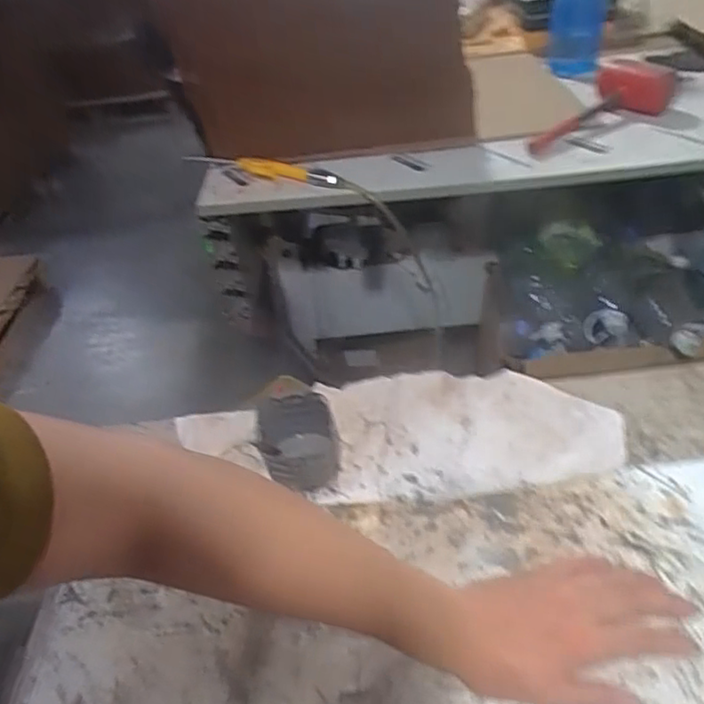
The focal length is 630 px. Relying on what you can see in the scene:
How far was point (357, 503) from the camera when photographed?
519 millimetres

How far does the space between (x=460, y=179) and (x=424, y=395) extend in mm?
657

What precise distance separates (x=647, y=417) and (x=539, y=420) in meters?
0.100

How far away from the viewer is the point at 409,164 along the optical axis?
116.0cm

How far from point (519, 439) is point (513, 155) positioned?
775mm

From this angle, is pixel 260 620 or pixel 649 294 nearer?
pixel 260 620

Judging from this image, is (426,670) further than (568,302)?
No

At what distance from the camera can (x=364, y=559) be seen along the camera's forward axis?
1.203 feet

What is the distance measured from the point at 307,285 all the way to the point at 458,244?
40.2 cm

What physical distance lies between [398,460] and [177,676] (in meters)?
0.240

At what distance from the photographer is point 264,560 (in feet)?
1.100

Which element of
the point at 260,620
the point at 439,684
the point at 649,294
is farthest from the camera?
the point at 649,294

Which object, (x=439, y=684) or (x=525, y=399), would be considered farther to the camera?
(x=525, y=399)

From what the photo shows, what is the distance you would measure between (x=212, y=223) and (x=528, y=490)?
2.687ft

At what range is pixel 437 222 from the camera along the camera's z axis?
4.941 ft

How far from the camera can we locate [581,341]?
132.2 centimetres

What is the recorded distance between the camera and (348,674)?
0.415 metres

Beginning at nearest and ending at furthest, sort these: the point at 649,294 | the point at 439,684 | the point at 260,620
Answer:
1. the point at 439,684
2. the point at 260,620
3. the point at 649,294

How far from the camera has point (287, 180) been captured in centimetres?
113.7

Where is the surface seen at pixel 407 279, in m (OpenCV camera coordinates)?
(0.141, -0.183, 1.593)

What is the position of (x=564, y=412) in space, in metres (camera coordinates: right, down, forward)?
(0.188, 0.054, 0.559)

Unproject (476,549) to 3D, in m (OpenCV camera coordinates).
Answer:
(0.095, 0.151, 0.482)

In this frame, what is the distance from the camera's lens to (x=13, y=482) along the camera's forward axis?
0.261 metres
